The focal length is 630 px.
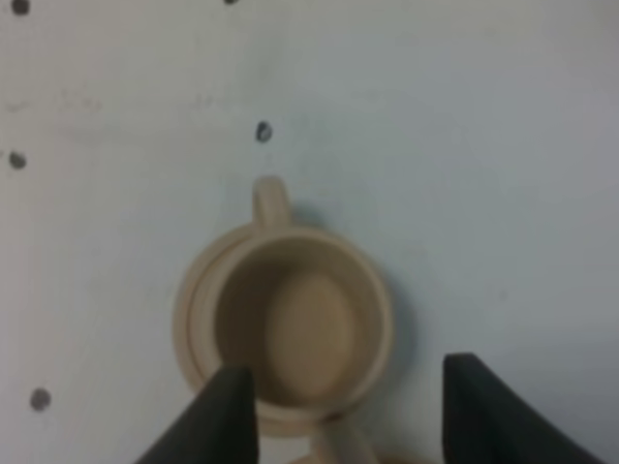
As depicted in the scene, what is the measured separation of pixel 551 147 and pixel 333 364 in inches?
4.97

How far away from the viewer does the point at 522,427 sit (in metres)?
0.088

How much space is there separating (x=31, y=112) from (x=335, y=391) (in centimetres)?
13.7

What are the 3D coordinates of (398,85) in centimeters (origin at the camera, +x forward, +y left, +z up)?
(24.7, -3.5, 5.8)

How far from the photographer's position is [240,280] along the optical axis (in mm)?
197

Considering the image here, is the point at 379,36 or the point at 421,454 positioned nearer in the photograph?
the point at 421,454

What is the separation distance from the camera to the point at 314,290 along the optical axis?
0.215 m

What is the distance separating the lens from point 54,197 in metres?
0.210

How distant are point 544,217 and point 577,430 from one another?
0.079 metres

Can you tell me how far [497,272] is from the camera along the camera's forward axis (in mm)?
236

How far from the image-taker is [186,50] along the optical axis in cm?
23.2

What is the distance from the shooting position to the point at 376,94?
244 millimetres

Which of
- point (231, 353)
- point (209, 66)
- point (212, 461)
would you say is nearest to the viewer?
point (212, 461)

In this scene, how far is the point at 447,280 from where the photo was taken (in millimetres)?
231

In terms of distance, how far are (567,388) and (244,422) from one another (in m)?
0.165

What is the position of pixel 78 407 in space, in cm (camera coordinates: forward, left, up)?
(19.6, 7.1, -5.4)

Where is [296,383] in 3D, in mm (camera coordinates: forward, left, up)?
(209, 4, -50)

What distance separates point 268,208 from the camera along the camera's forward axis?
187 mm

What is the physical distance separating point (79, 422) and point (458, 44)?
7.76 inches

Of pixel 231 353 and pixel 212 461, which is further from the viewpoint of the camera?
pixel 231 353

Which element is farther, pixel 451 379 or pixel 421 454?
pixel 421 454

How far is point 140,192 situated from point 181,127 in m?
0.028

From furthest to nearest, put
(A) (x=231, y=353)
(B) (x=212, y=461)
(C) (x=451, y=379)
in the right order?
1. (A) (x=231, y=353)
2. (C) (x=451, y=379)
3. (B) (x=212, y=461)
